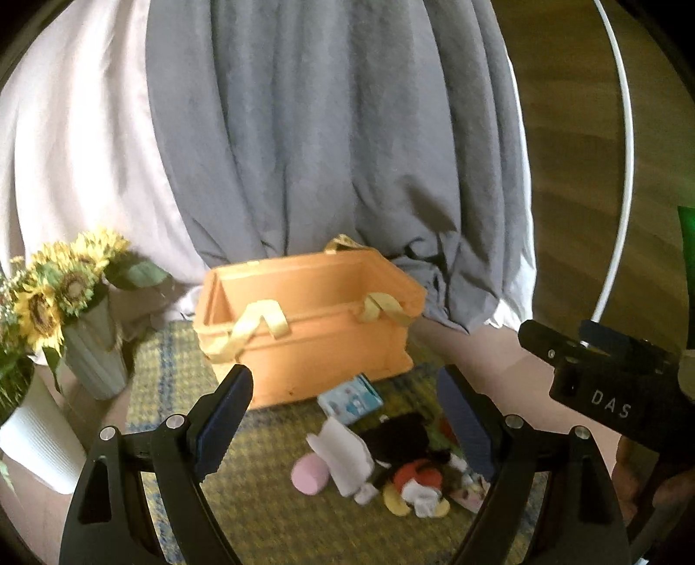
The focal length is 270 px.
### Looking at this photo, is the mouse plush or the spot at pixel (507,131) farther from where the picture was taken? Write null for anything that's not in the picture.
That's the spot at pixel (507,131).

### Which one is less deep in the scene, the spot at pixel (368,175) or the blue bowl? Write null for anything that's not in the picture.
null

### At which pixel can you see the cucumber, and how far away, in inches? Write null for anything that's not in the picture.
null

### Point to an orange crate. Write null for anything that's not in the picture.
(304,330)

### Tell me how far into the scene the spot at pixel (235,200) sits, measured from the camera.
15.6in from the camera.

